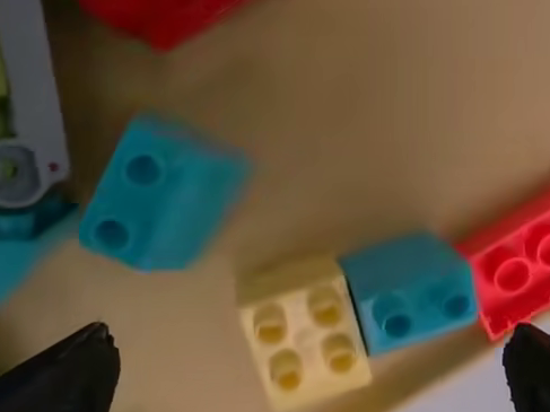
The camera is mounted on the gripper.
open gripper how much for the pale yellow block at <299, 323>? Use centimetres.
3.1 cm, roughly.

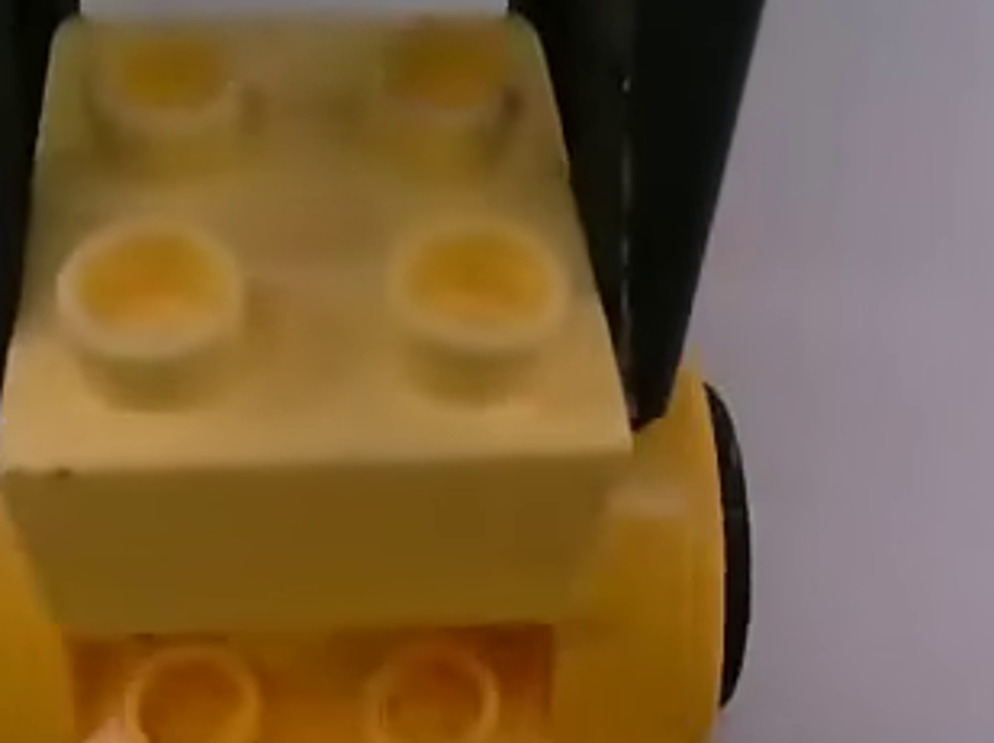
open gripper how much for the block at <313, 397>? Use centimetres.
3.2 cm, roughly.

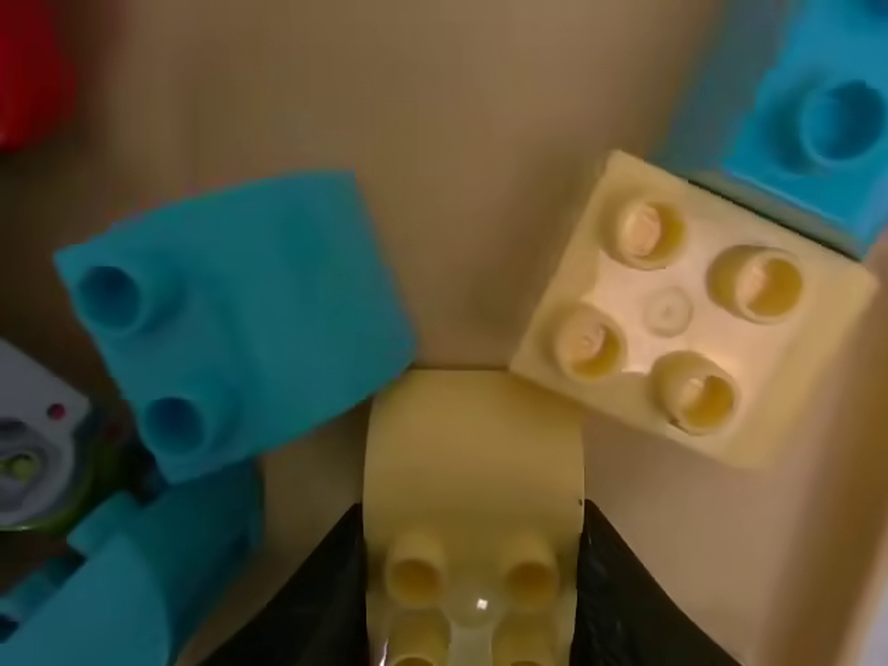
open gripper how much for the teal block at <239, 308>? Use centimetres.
4.0 cm, roughly.

